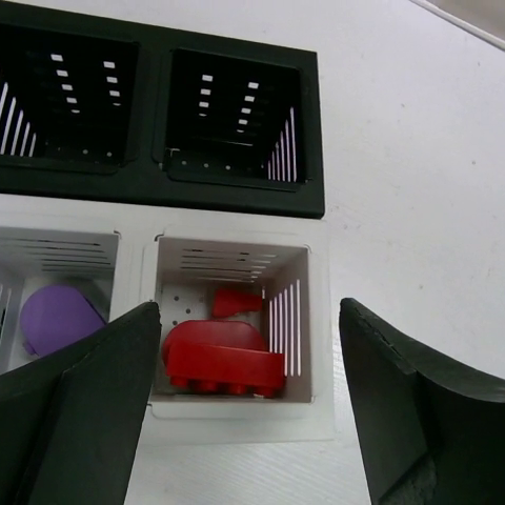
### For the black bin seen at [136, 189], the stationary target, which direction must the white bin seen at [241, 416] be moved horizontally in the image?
Left

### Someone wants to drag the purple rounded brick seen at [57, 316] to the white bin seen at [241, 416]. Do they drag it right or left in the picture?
Right

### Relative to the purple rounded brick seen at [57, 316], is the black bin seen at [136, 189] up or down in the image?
Up

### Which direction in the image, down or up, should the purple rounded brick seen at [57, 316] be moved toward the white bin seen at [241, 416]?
Down

